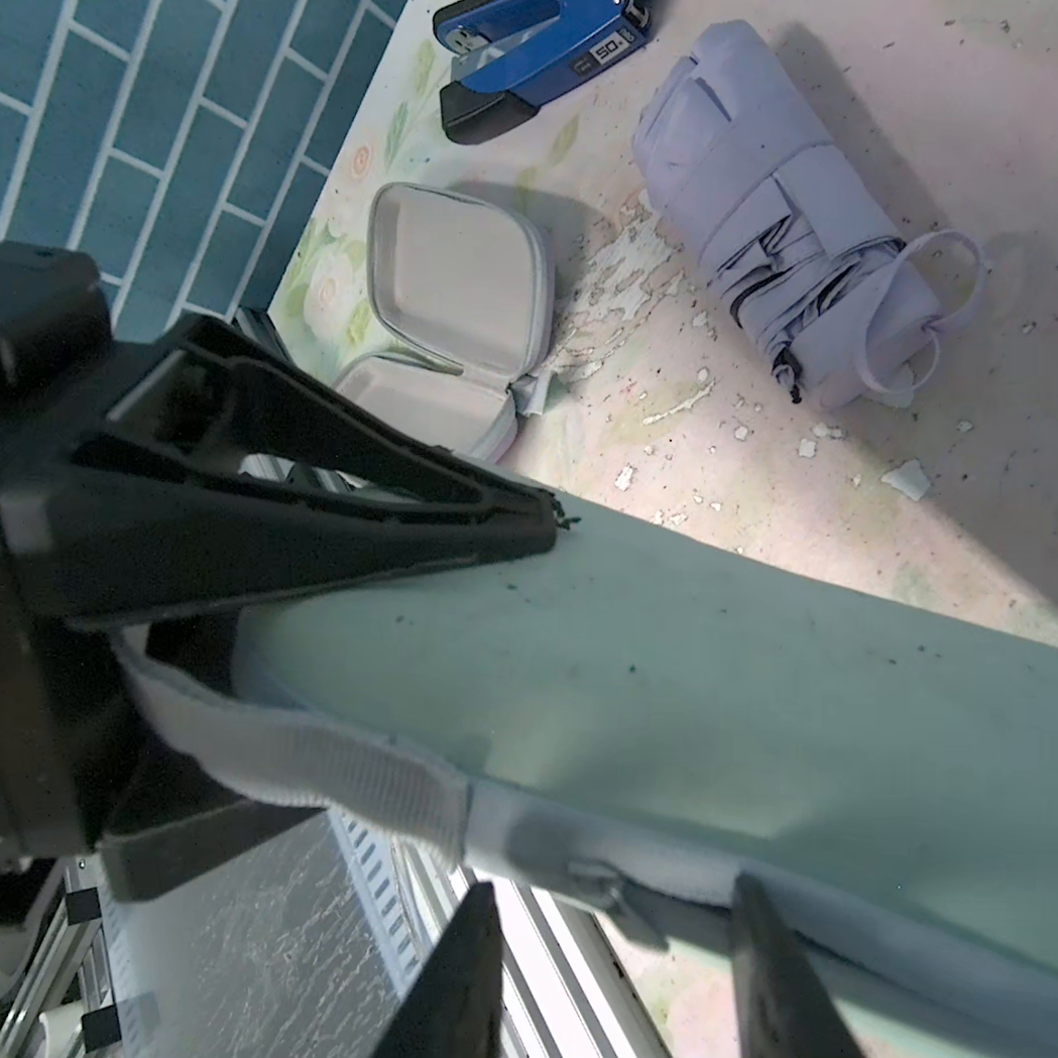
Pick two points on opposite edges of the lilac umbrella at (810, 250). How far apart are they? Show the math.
Physical span ≈ 16.3 cm
Edge pixels: (652, 99), (936, 370)
Span in the image = √((936 − 652)² + (370 − 99)²) = 393 px
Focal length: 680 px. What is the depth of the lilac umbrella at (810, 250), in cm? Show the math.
Distance from the camera = focal length × physical span / span in the image = 680 × 16.3 / 393 = 28.2 cm
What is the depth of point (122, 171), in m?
0.526
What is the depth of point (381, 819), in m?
0.093
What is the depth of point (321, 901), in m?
0.440
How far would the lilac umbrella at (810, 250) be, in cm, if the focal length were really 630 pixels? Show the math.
Distance from the camera = focal length × physical span / span in the image = 630 × 16.3 / 393 = 26.1 cm
